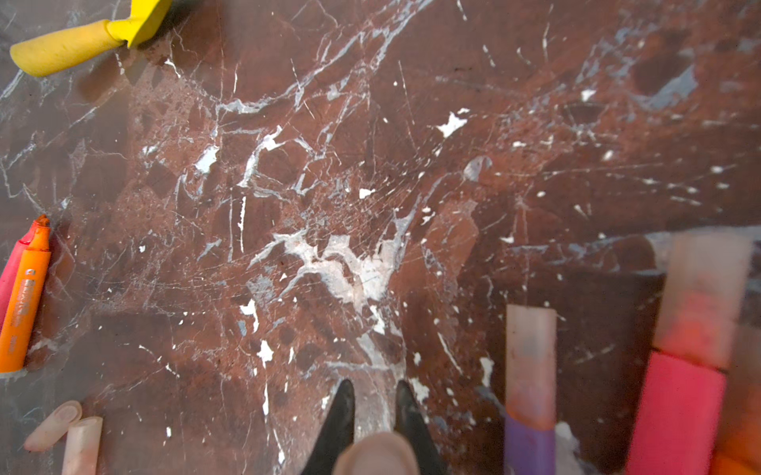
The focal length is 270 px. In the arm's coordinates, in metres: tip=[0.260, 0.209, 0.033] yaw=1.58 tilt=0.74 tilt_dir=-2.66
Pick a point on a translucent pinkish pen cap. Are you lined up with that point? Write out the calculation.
Translucent pinkish pen cap: pixel (529, 360)
Spot straight below the gripper: (390, 371)
Error right in the image ≈ 0.054 m
Error up in the image ≈ 0.012 m
Image right, in the arm's axes = (cos(yaw), sin(yaw)) = (cos(1.58), sin(1.58)) = (-0.009, 1.000)
Image up, in the arm's axes = (-sin(yaw), cos(yaw)) = (-1.000, -0.009)
Move = error right · image right + error up · image up = 0.054 · (-0.009, 1.000) + 0.012 · (-1.000, -0.009) = (-0.012, 0.054) m
New position = tip + move = (0.260, 0.209) + (-0.012, 0.054) = (0.248, 0.263) m
Length of the move = √((-0.012)² + 0.054²) = 0.055 m
Lined up (within 0.02 m)? 0.055 ≥ 0.02, so no
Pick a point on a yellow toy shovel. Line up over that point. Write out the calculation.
Yellow toy shovel: pixel (64, 48)
Spot straight below the gripper: (390, 371)
Error right in the image ≈ -0.281 m
Error up in the image ≈ 0.228 m
Image right, in the arm's axes = (cos(yaw), sin(yaw)) = (cos(1.58), sin(1.58)) = (-0.009, 1.000)
Image up, in the arm's axes = (-sin(yaw), cos(yaw)) = (-1.000, -0.009)
Move = error right · image right + error up · image up = -0.281 · (-0.009, 1.000) + 0.228 · (-1.000, -0.009) = (-0.225, -0.283) m
New position = tip + move = (0.260, 0.209) + (-0.225, -0.283) = (0.035, -0.074) m
Length of the move = √((-0.225)² + (-0.283)²) = 0.362 m
Lined up before the move (within 0.02 m)? 0.362 ≥ 0.02, so no
